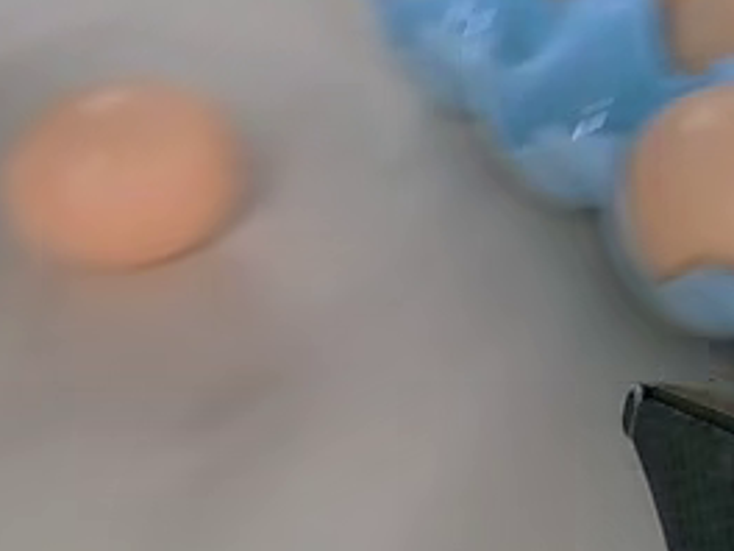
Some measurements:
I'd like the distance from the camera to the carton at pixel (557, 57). 0.279 m
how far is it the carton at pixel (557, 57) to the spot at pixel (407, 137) 0.041 m
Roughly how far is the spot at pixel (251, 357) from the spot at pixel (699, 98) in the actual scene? 0.104 m
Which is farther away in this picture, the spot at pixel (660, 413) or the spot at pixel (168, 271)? the spot at pixel (168, 271)
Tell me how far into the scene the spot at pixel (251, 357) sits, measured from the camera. 0.233 m
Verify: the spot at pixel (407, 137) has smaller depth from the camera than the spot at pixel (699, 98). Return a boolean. false
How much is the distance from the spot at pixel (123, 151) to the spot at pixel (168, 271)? 0.033 m
